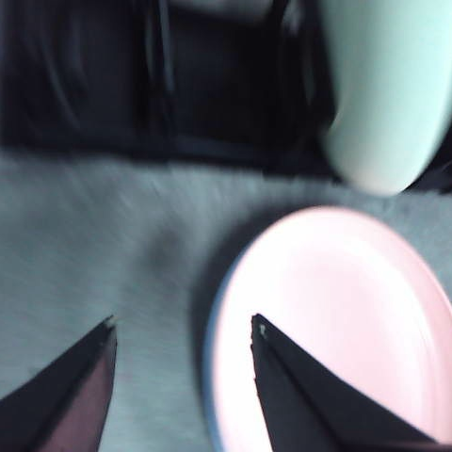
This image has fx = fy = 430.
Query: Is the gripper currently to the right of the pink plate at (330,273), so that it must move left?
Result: no
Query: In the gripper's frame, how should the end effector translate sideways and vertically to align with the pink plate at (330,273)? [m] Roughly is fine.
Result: 0.10 m to the right, 0.06 m down
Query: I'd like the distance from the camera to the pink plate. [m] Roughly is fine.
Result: approx. 0.29 m
